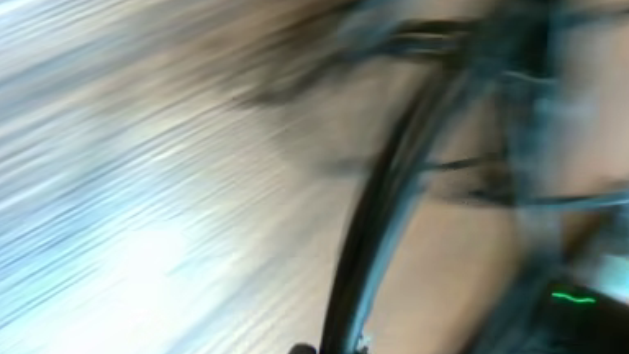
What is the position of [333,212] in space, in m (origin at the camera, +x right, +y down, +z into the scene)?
(0.008, 0.015, 0.233)

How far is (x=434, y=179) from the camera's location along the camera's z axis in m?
0.265

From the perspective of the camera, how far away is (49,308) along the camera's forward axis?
0.574 feet

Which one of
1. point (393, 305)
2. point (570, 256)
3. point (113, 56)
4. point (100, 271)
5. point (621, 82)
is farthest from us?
point (570, 256)

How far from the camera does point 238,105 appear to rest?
0.618 feet

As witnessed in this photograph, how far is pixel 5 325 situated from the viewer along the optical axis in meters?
0.169

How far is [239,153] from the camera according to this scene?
0.196 meters

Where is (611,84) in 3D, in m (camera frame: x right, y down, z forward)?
(0.193, -0.060, 0.336)

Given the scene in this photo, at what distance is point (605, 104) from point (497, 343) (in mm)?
173

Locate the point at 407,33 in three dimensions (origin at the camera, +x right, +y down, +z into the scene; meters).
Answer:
(0.039, -0.060, 0.222)

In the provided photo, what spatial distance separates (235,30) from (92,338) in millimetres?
117

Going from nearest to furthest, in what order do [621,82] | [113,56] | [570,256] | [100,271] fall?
[113,56] → [100,271] → [621,82] → [570,256]

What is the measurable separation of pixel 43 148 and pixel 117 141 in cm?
2.1

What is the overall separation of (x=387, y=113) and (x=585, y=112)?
0.561 ft

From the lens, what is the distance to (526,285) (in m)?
0.356

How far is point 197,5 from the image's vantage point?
0.168m

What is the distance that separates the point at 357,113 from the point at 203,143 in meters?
0.068

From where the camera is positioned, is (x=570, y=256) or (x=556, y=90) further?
(x=570, y=256)

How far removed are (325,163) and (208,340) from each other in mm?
86

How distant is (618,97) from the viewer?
0.346 meters

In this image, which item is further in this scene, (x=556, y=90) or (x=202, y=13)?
(x=556, y=90)

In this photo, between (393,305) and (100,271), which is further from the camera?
(393,305)

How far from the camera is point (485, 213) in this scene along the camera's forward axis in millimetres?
304
